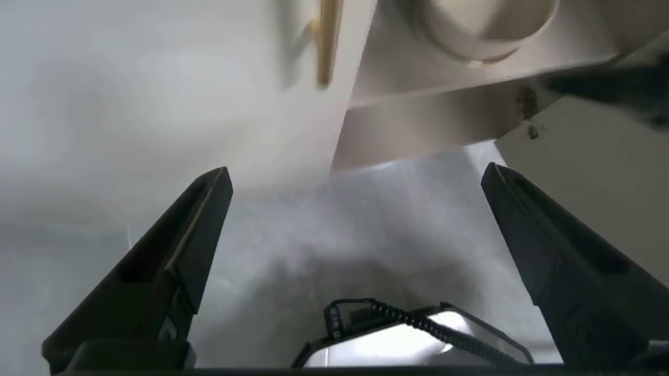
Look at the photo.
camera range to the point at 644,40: 463 mm.
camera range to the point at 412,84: 462 mm.
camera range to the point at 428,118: 777 mm.
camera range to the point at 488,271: 824 mm.
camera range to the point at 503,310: 813 mm.
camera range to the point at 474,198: 841 mm.
